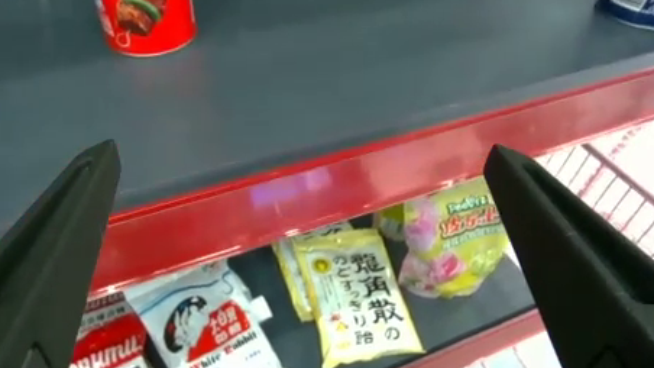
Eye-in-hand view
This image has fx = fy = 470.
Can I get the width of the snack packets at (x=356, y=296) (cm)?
12.2 centimeters.
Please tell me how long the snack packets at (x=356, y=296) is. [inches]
7.2 inches.
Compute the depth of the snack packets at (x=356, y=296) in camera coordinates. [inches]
25.1 inches.
